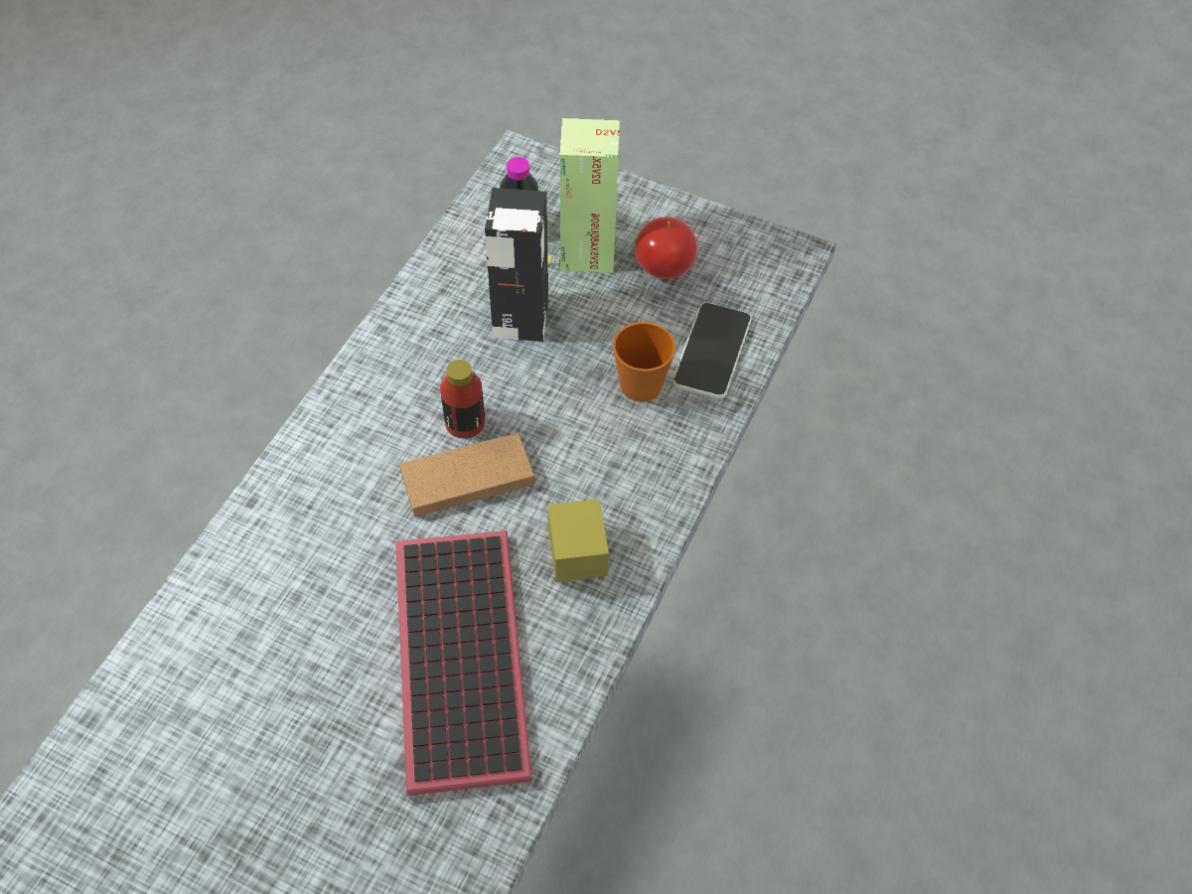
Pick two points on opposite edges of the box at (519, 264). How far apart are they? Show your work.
Physical size ≈ 7.3 cm
Endpoints: (487, 265), (547, 264)
Size in pixels = √((547 - 487)² + (265 - 264)²) = 60 px
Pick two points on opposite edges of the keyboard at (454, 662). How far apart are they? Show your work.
Physical size ≈ 12.9 cm
Endpoints: (401, 668), (519, 656)
Size in pixels = √((519 - 401)² + (668 - 656)²) = 119 px
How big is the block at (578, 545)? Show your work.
Physical size ≈ 8.9 cm
Endpoints: (573, 501), (582, 578)
Size in pixels = √((582 - 573)² + (578 - 501)²) = 78 px
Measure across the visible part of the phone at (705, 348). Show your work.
Physical size ≈ 7.0 cm
Endpoints: (687, 342), (738, 359)
Size in pixels = √((738 - 687)² + (359 - 342)²) = 54 px
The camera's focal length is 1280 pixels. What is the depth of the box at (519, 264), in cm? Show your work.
Distance from the camera = focal length · physical size / size in pixels = 1280 · 7.3 / 60 = 155.7 cm
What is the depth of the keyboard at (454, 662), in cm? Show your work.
Distance from the camera = focal length · physical size / size in pixels = 1280 · 12.9 / 119 = 138.8 cm
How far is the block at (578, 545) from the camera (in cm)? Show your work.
Distance from the camera = focal length · physical size / size in pixels = 1280 · 8.9 / 78 = 146.1 cm
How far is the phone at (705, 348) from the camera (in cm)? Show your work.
Distance from the camera = focal length · physical size / size in pixels = 1280 · 7.0 / 54 = 165.9 cm
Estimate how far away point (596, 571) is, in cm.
146.6
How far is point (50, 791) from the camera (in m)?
1.323
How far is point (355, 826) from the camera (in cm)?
130.8
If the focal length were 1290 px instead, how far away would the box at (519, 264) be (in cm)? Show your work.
Distance from the camera = focal length · physical size / size in pixels = 1290 · 7.3 / 60 = 156.9 cm
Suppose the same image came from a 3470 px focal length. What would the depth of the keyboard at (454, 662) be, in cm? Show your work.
Distance from the camera = focal length · physical size / size in pixels = 3470 · 12.9 / 119 = 376.2 cm
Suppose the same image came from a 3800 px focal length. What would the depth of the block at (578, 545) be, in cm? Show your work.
Distance from the camera = focal length · physical size / size in pixels = 3800 · 8.9 / 78 = 433.6 cm
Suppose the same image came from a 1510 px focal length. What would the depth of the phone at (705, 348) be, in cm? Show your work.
Distance from the camera = focal length · physical size / size in pixels = 1510 · 7.0 / 54 = 195.7 cm
